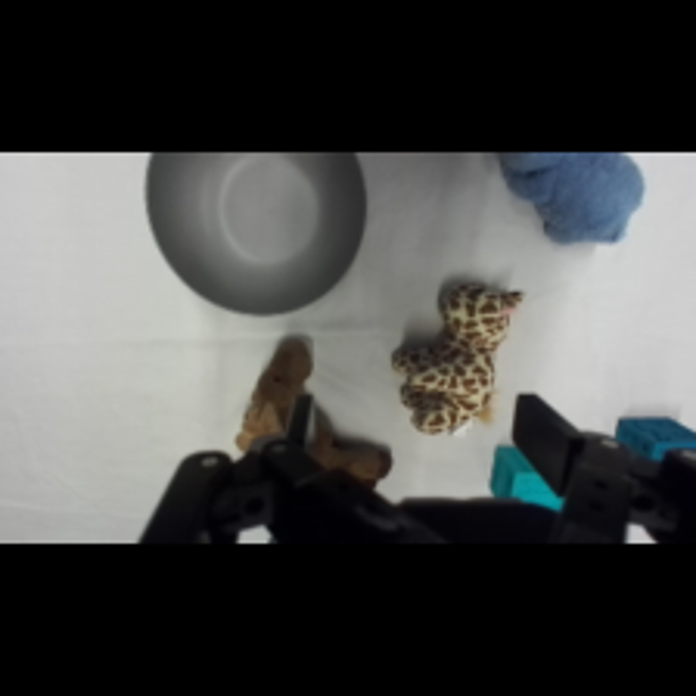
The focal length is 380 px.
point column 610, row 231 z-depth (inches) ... 12.7
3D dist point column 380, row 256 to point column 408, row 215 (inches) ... 1.8
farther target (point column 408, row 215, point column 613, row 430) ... point column 613, row 430
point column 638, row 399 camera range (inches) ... 16.1
